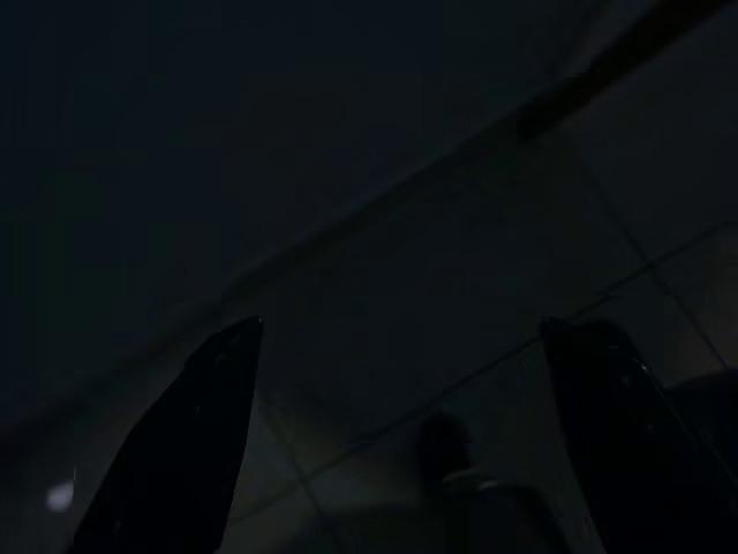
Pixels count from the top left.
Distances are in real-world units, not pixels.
> What's the distance between the point at (212, 359) and the point at (660, 270)?
The distance is about 68.2 cm.
> Please report the distance between the lens and the point at (477, 442).
It's 61.7 cm away.
> Any idea how far the point at (411, 506) is from the point at (614, 327)?
It's about 36.3 cm.
